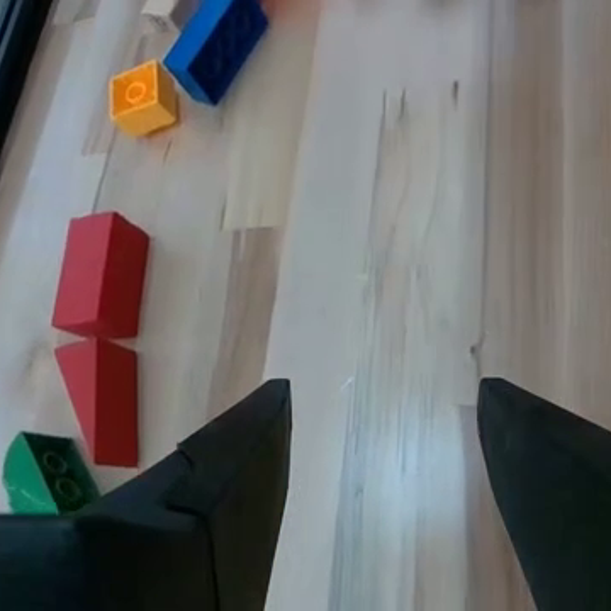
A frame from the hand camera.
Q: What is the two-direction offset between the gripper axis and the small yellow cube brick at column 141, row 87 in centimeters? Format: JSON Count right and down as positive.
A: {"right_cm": -12.3, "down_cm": -6.9}
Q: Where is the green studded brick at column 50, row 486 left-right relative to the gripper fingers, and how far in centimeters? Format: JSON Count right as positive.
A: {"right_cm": -13.9}
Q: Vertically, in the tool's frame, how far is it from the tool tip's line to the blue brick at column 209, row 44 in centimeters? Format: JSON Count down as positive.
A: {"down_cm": -9.1}
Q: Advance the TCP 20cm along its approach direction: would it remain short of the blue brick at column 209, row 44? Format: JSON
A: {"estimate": true}
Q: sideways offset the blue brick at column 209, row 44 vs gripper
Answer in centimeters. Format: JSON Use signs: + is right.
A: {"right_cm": -8.0}
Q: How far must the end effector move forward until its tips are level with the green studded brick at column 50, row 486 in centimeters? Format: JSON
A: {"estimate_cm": 10.9}
